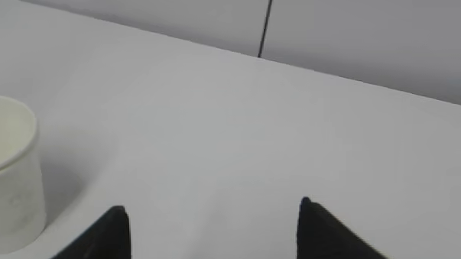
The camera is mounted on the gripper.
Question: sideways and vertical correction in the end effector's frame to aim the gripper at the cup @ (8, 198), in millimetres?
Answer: Go 123 mm left and 48 mm down.

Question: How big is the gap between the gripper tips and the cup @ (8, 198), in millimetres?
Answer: About 166 mm straight-line.

